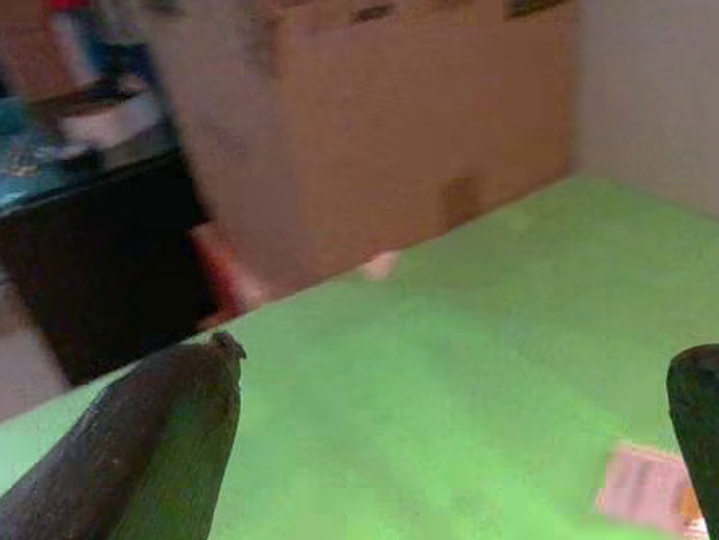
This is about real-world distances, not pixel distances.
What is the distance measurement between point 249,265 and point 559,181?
15.53 inches

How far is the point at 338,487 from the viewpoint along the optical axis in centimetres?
41.6

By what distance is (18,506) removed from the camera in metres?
0.06

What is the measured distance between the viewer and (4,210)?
88.0 centimetres

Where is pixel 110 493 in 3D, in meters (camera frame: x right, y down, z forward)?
(-0.024, 0.022, 0.064)

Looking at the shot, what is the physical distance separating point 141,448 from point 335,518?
35.2 centimetres

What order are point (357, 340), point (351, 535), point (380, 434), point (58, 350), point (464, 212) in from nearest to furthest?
point (351, 535), point (380, 434), point (357, 340), point (464, 212), point (58, 350)

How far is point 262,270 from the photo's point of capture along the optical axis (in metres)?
0.80

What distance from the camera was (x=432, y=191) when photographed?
658 mm

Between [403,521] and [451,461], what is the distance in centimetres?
5.4

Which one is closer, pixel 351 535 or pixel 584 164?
pixel 351 535

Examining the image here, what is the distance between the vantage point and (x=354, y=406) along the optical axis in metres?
0.48

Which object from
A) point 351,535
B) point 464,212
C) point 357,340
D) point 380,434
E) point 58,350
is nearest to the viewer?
point 351,535

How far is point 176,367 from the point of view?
0.279ft

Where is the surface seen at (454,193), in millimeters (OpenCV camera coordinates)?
(99, -78, 676)

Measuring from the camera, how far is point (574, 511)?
1.224 feet

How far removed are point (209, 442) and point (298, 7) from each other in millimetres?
480

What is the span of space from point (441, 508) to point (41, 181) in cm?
76.6

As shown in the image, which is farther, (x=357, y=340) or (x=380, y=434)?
(x=357, y=340)

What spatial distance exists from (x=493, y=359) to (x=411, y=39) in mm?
283

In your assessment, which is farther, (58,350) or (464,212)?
(58,350)

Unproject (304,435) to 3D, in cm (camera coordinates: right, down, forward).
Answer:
(-3.8, 11.7, 45.9)

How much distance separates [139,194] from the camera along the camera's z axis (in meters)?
0.94
